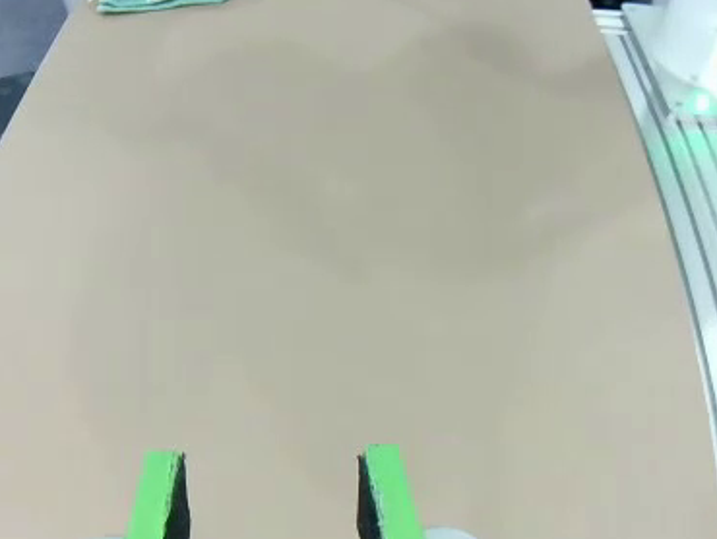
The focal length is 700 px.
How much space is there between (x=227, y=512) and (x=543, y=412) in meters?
0.206

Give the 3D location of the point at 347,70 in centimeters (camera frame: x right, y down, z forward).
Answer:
(-0.7, -18.7, 64.7)

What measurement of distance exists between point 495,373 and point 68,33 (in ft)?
2.000

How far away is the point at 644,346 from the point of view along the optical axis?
0.456m

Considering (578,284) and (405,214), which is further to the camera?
(405,214)

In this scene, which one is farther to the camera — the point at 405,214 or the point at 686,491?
the point at 405,214

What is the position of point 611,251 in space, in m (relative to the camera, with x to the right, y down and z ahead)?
(0.190, -0.015, 0.506)

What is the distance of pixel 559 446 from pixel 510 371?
60 millimetres

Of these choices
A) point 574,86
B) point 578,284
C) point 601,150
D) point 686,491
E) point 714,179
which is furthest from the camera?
point 714,179

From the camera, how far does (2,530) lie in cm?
39.0

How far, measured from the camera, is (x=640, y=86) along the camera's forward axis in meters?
0.834

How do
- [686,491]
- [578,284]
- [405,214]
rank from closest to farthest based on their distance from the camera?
[686,491] → [578,284] → [405,214]

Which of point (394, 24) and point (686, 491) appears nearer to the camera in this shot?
point (686, 491)

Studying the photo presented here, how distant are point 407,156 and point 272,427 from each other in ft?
0.838

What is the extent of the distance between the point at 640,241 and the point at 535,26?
287 millimetres

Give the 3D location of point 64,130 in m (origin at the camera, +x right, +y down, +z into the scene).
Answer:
(-0.277, -0.136, 0.623)

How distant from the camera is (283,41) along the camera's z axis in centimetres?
68.1

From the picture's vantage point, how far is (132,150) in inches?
23.56

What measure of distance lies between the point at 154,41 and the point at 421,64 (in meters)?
0.285

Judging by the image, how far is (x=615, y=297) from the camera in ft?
1.578

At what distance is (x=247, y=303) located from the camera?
491 millimetres

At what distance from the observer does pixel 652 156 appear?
75.9 cm

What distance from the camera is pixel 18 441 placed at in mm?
429
